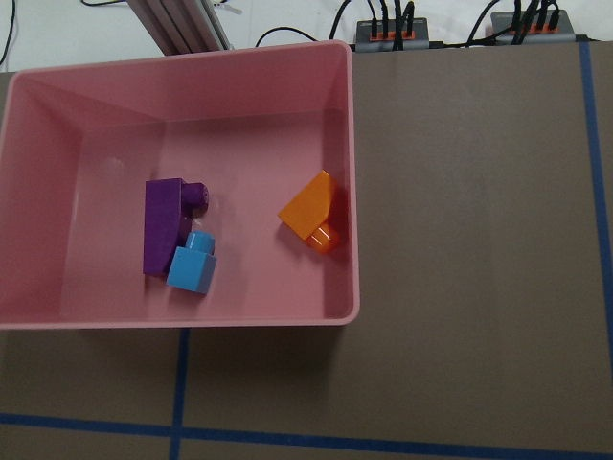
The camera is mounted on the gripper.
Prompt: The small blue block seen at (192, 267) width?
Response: The physical width of the small blue block seen at (192, 267) comes out to 4 cm.

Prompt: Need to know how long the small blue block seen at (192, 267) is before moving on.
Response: The estimated length of the small blue block seen at (192, 267) is 6 cm.

